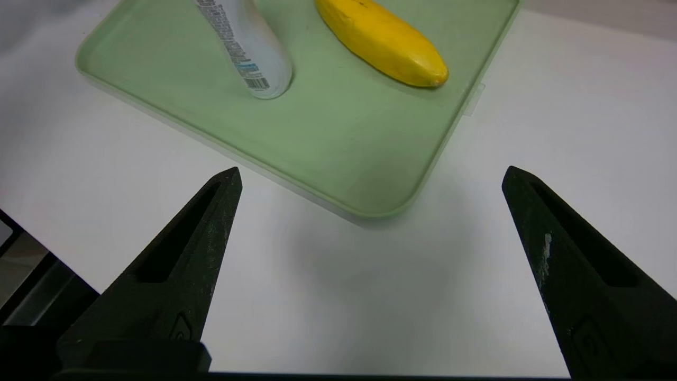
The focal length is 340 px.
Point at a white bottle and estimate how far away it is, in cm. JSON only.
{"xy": [255, 49], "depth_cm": 24.3}
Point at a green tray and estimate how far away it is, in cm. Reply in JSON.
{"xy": [349, 136], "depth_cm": 26.5}
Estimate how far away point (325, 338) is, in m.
0.218
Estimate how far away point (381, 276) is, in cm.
22.5
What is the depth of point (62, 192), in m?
0.303
